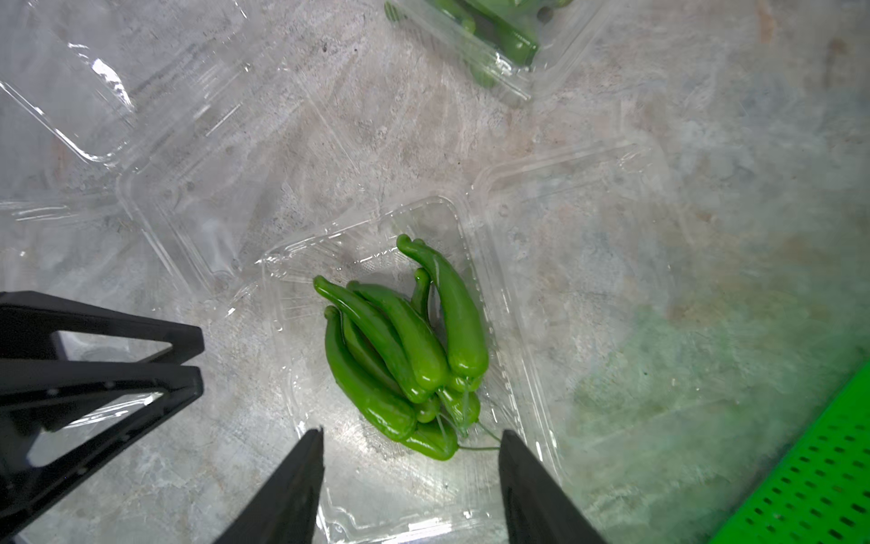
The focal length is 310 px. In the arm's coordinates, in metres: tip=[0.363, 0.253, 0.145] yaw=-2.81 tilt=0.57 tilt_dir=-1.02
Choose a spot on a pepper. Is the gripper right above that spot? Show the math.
Pepper: pixel (385, 409)
Where the gripper would land: (439, 382)
Error right in the image ≈ -0.035 m
Error up in the image ≈ -0.019 m
Image right, in the arm's axes = (cos(yaw), sin(yaw)) = (cos(-2.81), sin(-2.81)) = (-0.946, -0.326)
Image up, in the arm's axes = (-sin(yaw), cos(yaw)) = (0.326, -0.946)
Move = error right × image right + error up × image up = -0.035 × (-0.946, -0.326) + (-0.019) × (0.326, -0.946) = (0.027, 0.029) m
New position = tip + move = (0.363, 0.253) + (0.027, 0.029) = (0.390, 0.282) m
Length of the move = √(0.027² + 0.029²) = 0.040 m
Lined up (within 0.02 m)? 0.040 ≥ 0.02, so no
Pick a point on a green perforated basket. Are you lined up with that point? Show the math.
Green perforated basket: pixel (777, 508)
Where the gripper would land: (439, 382)
Error right in the image ≈ 0.188 m
Error up in the image ≈ -0.064 m
Image right, in the arm's axes = (cos(yaw), sin(yaw)) = (cos(-2.81), sin(-2.81)) = (-0.946, -0.326)
Image up, in the arm's axes = (-sin(yaw), cos(yaw)) = (0.326, -0.946)
Move = error right × image right + error up × image up = 0.188 × (-0.946, -0.326) + (-0.064) × (0.326, -0.946) = (-0.199, -0.001) m
New position = tip + move = (0.363, 0.253) + (-0.199, -0.001) = (0.164, 0.252) m
Length of the move = √((-0.199)² + (-0.001)²) = 0.199 m
Lined up (within 0.02 m)? 0.199 ≥ 0.02, so no
